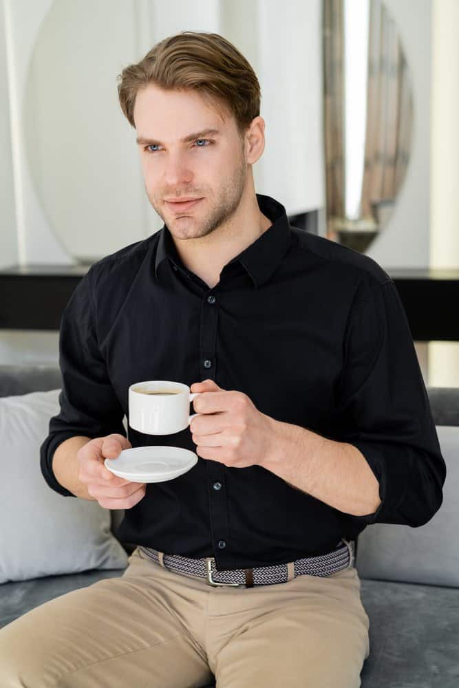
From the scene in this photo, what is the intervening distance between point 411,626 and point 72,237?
1858 mm

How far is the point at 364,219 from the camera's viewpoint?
281cm

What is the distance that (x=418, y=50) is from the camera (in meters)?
2.69

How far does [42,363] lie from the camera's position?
2.47m

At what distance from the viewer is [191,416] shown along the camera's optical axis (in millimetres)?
1253

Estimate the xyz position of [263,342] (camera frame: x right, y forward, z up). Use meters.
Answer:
(0.06, 1.55, 0.00)

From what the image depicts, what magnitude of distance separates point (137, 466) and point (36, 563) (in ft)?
2.30

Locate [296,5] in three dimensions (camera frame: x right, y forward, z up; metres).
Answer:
(0.20, 2.78, 1.03)

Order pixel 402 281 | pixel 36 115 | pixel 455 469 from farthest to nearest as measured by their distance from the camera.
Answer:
pixel 36 115
pixel 402 281
pixel 455 469

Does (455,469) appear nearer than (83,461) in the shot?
No

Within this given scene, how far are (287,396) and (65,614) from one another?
0.51 meters

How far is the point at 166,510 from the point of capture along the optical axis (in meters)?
1.58

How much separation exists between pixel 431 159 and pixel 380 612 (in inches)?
58.1

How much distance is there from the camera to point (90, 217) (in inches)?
121

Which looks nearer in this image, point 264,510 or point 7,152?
point 264,510

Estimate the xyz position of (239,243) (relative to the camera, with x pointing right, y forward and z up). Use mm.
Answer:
(18, 1616, 178)

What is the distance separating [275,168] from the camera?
291 centimetres

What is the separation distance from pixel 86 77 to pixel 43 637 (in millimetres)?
2097

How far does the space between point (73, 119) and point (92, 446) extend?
188 cm

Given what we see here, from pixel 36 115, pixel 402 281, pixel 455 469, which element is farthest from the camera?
pixel 36 115

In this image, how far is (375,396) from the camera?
4.91 feet

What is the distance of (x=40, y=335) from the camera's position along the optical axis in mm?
3139
